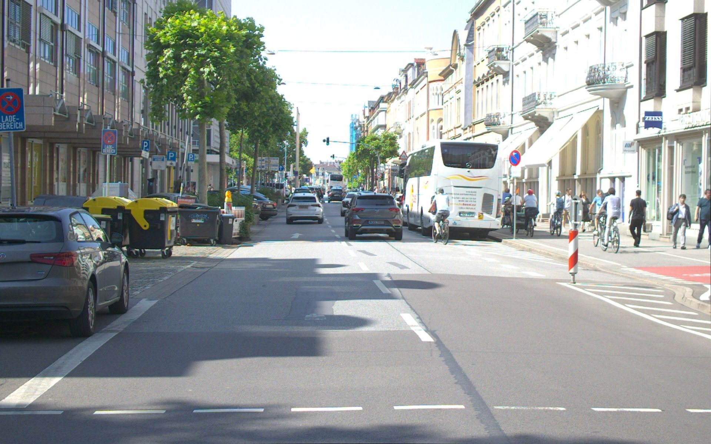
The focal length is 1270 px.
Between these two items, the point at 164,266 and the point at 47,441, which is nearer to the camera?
the point at 47,441

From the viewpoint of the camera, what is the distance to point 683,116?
42.5 m

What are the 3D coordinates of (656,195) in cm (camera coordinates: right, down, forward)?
(1096, -77, 4578)

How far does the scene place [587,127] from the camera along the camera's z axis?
2101 inches

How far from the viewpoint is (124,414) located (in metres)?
9.00

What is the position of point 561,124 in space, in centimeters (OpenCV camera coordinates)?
(1054, -467, 6421)

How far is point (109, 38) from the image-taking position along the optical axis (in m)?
65.8

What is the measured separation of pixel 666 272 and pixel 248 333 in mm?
16007

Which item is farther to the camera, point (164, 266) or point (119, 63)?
point (119, 63)

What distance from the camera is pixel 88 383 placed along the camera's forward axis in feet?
34.3

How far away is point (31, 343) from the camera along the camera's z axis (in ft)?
43.4

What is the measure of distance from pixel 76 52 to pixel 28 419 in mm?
49691

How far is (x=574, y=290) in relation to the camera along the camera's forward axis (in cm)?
2144

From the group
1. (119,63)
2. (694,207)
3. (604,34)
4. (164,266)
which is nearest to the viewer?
(164,266)

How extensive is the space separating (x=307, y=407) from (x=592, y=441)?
91.7 inches

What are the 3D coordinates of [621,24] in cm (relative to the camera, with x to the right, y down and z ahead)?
(1083, -772, 5121)

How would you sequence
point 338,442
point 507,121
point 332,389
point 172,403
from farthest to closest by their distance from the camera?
point 507,121, point 332,389, point 172,403, point 338,442

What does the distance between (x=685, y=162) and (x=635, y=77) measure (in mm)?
7883

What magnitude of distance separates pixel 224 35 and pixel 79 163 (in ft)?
75.7

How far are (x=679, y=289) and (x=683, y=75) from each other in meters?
20.7

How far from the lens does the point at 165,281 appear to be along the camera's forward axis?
73.8 ft

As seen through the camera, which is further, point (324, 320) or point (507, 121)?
point (507, 121)

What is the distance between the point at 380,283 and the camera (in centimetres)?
2176
